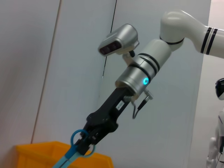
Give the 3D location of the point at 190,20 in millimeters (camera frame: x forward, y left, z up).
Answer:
(457, -171, 137)

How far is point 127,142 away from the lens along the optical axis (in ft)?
2.91

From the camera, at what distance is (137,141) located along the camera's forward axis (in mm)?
873

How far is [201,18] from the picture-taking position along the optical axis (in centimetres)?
87.1

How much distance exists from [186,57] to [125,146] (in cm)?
44.2

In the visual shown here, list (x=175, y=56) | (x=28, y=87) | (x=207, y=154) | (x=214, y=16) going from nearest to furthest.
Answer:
(x=28, y=87) → (x=175, y=56) → (x=207, y=154) → (x=214, y=16)

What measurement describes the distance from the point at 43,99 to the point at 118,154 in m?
0.44

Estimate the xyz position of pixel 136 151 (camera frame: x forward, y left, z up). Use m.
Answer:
(0.869, -0.109, -0.268)

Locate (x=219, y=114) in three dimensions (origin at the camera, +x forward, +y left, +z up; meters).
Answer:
(1.931, -0.981, -0.264)

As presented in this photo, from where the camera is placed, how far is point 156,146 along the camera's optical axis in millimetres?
846

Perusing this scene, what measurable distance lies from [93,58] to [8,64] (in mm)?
428

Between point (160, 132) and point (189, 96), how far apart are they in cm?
18.0

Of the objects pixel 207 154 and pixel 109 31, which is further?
pixel 207 154

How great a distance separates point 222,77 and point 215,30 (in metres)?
2.23

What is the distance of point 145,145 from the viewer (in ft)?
2.82

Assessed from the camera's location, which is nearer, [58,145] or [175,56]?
[58,145]

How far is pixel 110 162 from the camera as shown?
540 mm

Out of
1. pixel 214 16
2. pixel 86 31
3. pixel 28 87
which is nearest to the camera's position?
pixel 28 87

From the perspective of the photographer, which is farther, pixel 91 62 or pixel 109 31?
pixel 109 31

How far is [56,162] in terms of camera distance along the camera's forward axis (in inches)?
17.53

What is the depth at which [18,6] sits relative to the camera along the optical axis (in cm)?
46.1

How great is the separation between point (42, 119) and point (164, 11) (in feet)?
2.20

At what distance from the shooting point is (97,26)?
2.745ft
